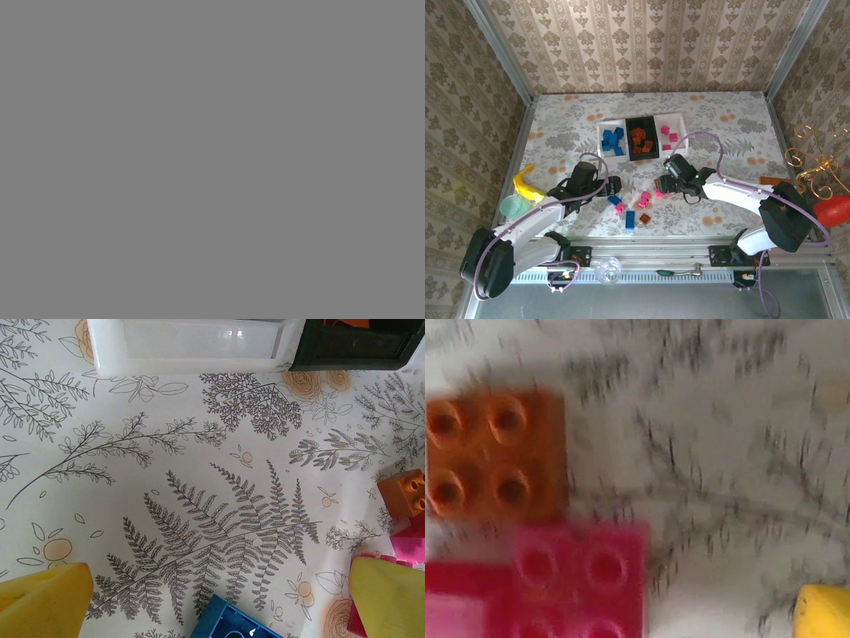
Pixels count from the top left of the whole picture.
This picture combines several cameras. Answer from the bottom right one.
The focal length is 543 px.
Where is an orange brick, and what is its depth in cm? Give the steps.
Position in the image: (496, 456)
Edge pixels: (427, 458), (567, 453)
Apparent span = sqrt((567 - 427)^2 + (458 - 453)^2) = 140 px
Real span ≈ 3.5 cm
Depth = focal length * real span / apparent span = 543 * 3.5 / 140 = 13.6 cm
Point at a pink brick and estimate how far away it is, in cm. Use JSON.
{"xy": [577, 594], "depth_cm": 12.2}
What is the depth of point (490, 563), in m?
0.148
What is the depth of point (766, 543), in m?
0.137
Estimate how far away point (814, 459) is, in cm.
13.7
